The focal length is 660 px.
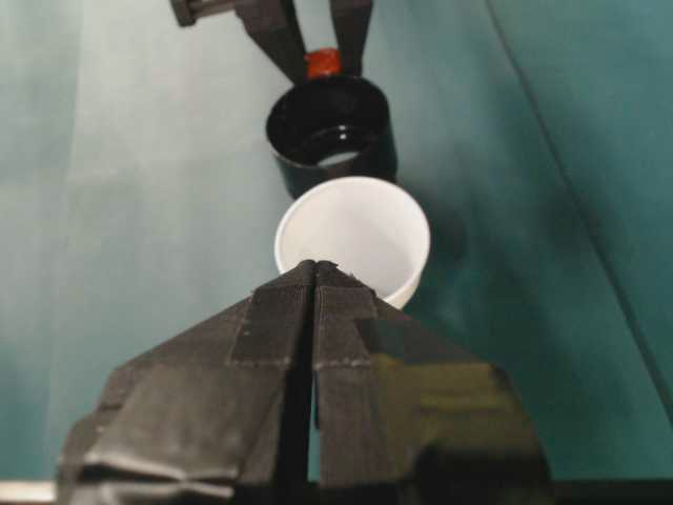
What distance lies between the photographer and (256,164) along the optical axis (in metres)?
0.468

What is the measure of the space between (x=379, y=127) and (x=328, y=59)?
50 millimetres

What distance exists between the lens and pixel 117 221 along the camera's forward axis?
1.513 ft

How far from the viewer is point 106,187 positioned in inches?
18.93

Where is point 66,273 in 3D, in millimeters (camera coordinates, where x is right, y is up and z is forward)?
(-192, 7, 443)

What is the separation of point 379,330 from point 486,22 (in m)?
0.489

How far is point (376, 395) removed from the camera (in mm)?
65

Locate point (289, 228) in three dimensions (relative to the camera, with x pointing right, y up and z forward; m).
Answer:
(-0.033, 0.030, 0.359)

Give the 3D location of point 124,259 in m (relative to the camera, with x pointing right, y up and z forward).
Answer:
(-0.151, 0.016, 0.442)

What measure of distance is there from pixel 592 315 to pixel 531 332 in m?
0.036

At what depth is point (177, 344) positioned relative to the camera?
78 mm

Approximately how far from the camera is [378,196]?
0.352 metres

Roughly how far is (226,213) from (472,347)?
0.629ft

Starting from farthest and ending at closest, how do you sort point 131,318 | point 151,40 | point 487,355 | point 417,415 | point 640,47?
1. point 151,40
2. point 640,47
3. point 131,318
4. point 487,355
5. point 417,415

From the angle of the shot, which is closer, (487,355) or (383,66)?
(487,355)

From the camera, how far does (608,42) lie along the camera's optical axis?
1.566ft

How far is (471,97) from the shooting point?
46.9 cm

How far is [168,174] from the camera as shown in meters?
0.478

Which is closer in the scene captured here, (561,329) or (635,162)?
(561,329)

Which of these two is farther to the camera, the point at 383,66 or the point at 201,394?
the point at 383,66

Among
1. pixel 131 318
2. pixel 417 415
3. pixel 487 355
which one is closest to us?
pixel 417 415

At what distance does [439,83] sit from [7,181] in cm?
33.7

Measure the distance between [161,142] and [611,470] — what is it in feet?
1.247
